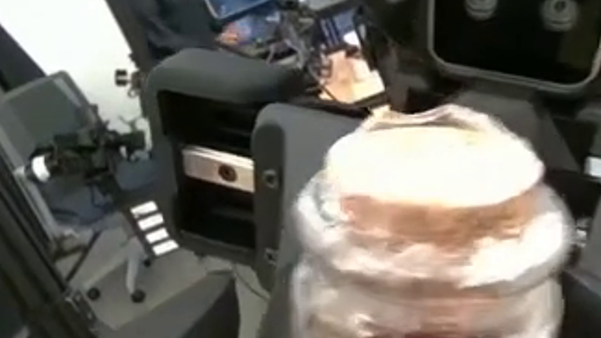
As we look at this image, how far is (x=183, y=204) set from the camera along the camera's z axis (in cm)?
18.1

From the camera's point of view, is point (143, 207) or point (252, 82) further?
point (143, 207)

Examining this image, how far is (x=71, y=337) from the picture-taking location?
0.500 m

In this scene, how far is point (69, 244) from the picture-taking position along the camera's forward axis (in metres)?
3.934

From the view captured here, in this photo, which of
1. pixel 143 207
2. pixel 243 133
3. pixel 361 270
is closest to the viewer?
pixel 361 270

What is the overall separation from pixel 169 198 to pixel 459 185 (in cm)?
11.9

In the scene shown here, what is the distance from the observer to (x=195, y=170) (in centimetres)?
17.3

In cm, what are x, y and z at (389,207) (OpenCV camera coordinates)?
(1.1, 0.5, 7.5)

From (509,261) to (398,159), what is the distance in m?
0.020

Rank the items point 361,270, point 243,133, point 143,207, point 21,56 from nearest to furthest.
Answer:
point 361,270
point 243,133
point 143,207
point 21,56

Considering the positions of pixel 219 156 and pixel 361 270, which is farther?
pixel 219 156

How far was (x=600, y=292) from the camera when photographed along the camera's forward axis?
94 millimetres

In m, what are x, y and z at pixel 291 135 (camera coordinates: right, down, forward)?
(-0.002, -0.008, 0.141)

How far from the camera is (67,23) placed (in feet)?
11.684

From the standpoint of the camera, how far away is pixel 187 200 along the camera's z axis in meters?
0.180

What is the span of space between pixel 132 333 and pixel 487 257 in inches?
1.85

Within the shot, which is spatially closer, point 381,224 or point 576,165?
point 381,224

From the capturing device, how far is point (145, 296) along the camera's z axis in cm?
296.1

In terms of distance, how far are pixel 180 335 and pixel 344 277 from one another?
0.92 inches

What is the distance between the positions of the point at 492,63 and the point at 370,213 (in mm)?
87

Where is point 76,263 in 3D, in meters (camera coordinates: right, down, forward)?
(-1.339, 0.572, 3.725)

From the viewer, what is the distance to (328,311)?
7.8cm

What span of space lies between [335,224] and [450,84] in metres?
0.087
